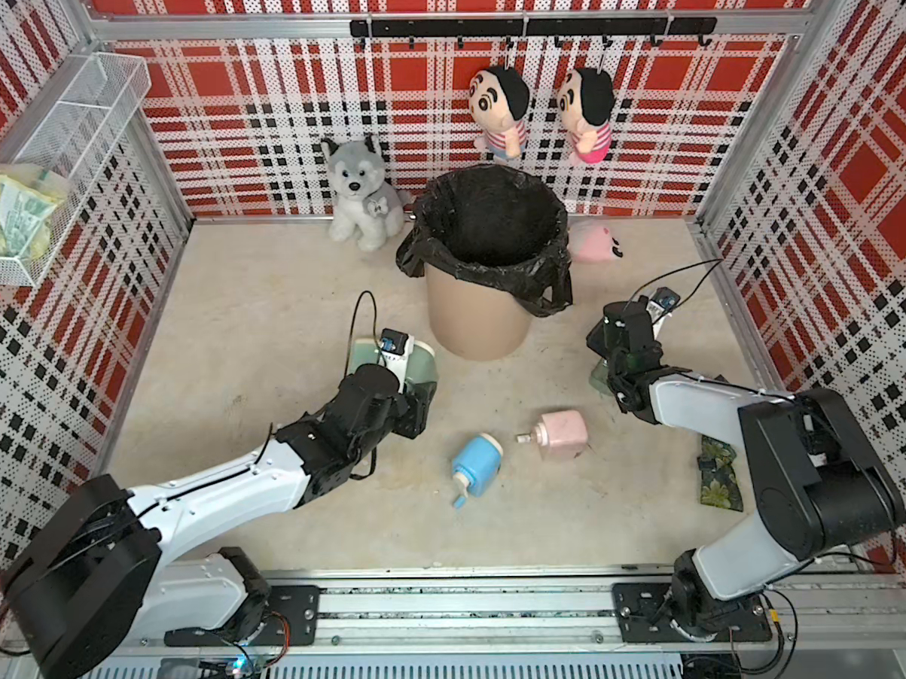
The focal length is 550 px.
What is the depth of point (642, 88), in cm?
104.1
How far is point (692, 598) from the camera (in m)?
0.659
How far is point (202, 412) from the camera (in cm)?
94.0
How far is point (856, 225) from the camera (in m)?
0.853
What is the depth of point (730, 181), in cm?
115.5
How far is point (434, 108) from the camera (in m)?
1.078
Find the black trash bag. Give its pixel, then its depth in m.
(493, 223), 0.988 m
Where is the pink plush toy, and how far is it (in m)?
(596, 245), 1.096 m
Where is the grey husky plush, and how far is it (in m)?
(368, 209), 1.110 m
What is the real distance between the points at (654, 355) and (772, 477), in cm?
28.1
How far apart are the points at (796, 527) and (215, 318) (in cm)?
95.1
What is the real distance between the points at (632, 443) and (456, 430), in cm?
29.2
